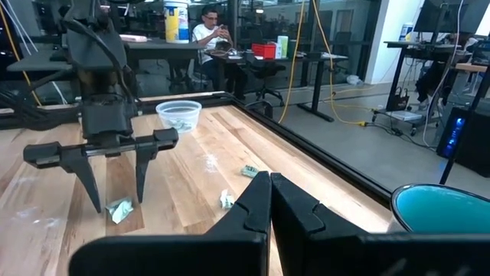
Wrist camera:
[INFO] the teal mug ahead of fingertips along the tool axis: 9.9 centimeters
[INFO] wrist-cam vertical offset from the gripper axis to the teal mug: Down by 8.8 centimeters
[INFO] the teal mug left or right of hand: Right
